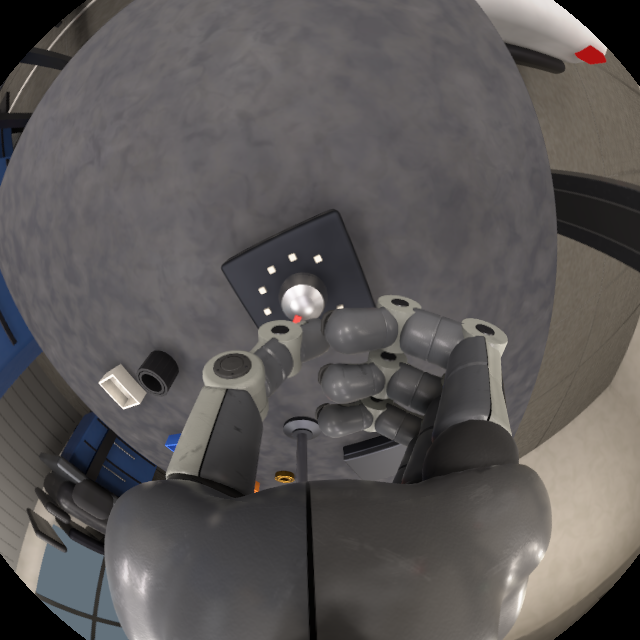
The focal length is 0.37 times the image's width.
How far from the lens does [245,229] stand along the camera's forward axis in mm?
231

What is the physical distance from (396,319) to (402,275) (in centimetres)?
18.3

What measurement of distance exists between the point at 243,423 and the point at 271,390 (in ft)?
0.113

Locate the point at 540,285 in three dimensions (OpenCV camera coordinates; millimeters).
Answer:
(364, -57, 272)

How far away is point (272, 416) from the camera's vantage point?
1.248 feet

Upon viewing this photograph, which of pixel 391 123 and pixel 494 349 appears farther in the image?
pixel 391 123

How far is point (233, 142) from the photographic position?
0.183 meters

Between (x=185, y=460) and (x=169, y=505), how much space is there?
0.032 metres

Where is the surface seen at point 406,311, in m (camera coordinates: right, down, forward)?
(0.037, -0.004, 0.099)

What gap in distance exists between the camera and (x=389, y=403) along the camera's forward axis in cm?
13.0

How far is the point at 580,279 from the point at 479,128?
2326mm

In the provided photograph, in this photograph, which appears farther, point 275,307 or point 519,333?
point 519,333

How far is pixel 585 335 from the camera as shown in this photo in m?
1.503

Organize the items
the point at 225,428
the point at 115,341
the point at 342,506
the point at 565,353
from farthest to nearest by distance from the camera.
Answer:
the point at 565,353 → the point at 115,341 → the point at 225,428 → the point at 342,506

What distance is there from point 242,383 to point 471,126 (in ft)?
1.087

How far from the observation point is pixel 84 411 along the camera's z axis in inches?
71.16

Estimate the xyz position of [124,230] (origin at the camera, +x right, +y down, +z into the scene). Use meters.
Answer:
(-0.246, -0.113, 0.214)

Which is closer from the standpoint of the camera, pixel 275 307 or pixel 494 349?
pixel 494 349

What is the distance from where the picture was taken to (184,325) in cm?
28.6

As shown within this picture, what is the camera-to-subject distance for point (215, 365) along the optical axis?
0.097 meters

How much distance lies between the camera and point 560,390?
6.437ft

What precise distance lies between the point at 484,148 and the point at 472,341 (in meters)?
0.272

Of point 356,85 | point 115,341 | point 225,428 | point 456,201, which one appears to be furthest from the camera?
point 115,341
